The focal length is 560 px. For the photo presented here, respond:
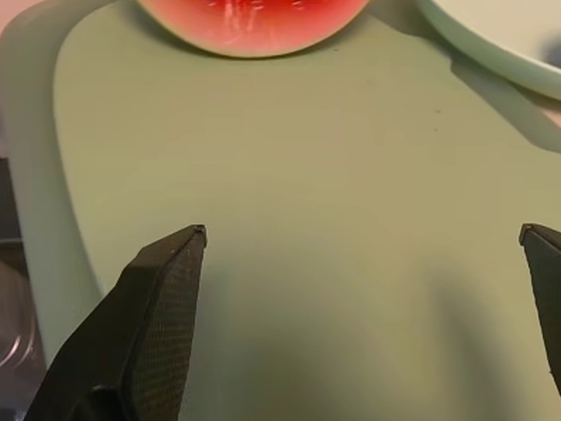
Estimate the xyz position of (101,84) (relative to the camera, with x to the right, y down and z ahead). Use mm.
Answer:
(-72, -51, 229)

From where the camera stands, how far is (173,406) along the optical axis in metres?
0.101

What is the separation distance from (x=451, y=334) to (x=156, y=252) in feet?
0.305

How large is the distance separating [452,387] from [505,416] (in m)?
0.015

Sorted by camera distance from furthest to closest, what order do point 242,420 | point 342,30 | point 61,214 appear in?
point 342,30, point 61,214, point 242,420

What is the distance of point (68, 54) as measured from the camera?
241mm

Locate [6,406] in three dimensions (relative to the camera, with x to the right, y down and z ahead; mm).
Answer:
(-371, 266, 774)

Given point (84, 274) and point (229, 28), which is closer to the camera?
point (84, 274)

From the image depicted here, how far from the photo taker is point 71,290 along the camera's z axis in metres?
0.164

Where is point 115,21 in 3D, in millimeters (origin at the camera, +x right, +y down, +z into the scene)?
(-76, -87, 262)

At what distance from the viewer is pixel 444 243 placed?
0.184m

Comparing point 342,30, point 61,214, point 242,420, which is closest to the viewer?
point 242,420

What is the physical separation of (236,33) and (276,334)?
13.9cm

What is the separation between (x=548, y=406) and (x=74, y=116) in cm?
18.7

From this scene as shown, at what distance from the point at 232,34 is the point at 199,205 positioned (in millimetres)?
89

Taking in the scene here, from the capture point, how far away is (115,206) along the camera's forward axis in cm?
18.5

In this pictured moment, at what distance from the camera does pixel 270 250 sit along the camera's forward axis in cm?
17.7

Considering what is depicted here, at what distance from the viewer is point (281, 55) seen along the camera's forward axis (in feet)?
0.833

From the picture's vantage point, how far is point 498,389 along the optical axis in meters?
0.149

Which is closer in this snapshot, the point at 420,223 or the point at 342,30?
the point at 420,223

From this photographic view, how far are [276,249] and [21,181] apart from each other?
0.088 m

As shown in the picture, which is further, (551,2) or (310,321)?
(551,2)

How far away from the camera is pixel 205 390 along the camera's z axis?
0.471 feet
